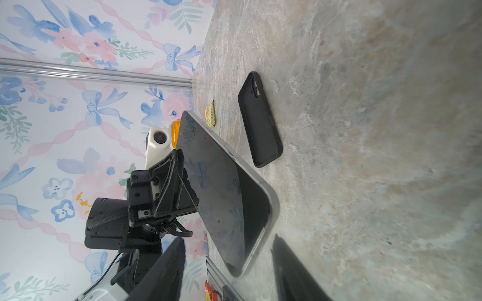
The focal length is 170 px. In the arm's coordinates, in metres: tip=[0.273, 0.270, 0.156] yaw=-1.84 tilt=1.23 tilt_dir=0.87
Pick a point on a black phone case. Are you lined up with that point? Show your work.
Black phone case: pixel (259, 122)
Where the gripper would land, going straight down: (375, 208)
Offset right in the picture ≈ -0.172 m
Offset up in the picture ≈ 0.084 m
Picture right, in the arm's axes = (cos(yaw), sin(yaw)) = (cos(-1.84), sin(-1.84)) = (-0.266, -0.964)
Picture up, in the arm's axes = (-sin(yaw), cos(yaw)) = (0.964, -0.266)
Move = offset right × picture right + offset up × picture up = -0.172 × (-0.266, -0.964) + 0.084 × (0.964, -0.266) = (0.127, 0.143) m
Goal = tip + move = (0.273, 0.270) + (0.127, 0.143) = (0.400, 0.413) m
Length of the move = √(0.127² + 0.143²) = 0.191 m
Lined up (within 0.02 m)? 0.191 ≥ 0.02, so no
